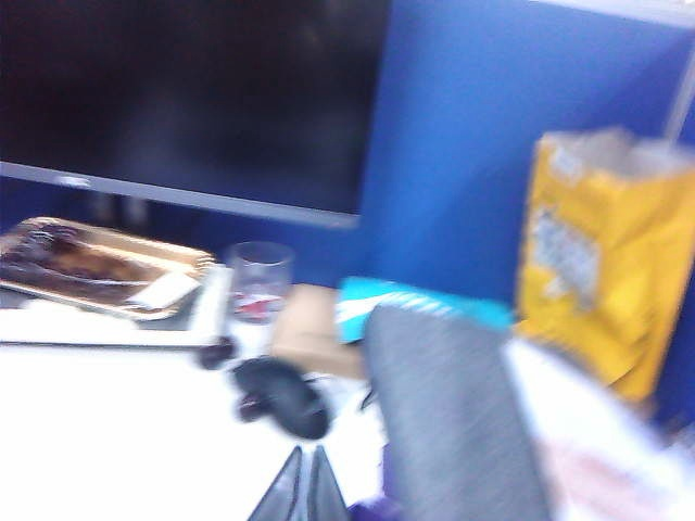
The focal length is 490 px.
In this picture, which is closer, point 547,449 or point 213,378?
point 547,449

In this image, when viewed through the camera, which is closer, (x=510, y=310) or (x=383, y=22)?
(x=383, y=22)

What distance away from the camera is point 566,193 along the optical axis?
535 millimetres

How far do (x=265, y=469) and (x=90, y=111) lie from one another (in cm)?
40.8

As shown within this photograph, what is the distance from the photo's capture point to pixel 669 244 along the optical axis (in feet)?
1.600

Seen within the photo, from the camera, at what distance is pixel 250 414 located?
485mm

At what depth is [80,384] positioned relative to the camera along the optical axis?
19.76 inches

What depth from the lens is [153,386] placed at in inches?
20.25

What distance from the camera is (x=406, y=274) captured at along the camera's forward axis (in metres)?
0.713

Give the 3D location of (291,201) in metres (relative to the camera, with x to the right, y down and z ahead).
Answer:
(-0.070, -0.065, 0.554)

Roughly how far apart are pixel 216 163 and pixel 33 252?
24.6 cm

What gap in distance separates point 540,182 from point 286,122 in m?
0.301

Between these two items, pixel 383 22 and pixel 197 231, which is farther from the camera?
pixel 197 231

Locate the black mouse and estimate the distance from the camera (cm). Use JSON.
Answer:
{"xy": [283, 396], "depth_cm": 48.5}

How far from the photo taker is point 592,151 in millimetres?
527

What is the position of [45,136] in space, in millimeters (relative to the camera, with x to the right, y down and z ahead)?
(-336, -134, 540)

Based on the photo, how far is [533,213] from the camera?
61.0cm

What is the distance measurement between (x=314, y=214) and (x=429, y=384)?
0.775ft
